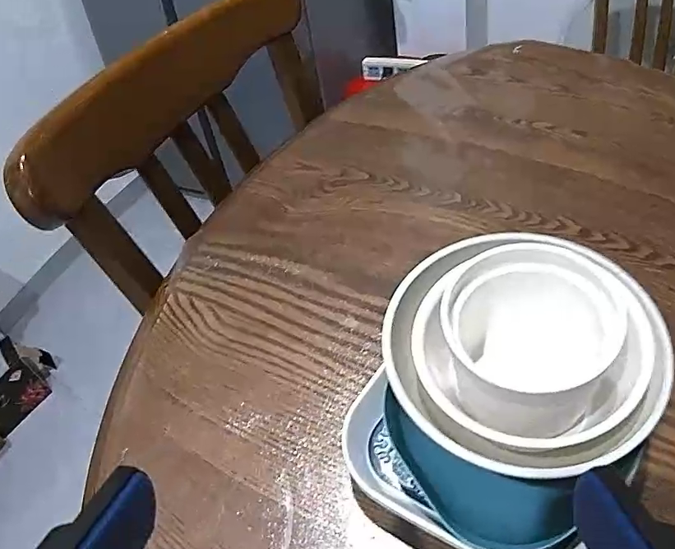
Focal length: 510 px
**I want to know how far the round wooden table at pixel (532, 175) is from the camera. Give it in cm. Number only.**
40.4

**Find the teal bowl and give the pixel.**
(475, 488)

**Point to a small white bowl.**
(532, 340)

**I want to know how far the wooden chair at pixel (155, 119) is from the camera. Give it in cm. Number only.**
45.7

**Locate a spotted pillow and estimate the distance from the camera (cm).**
No spotted pillow in this image

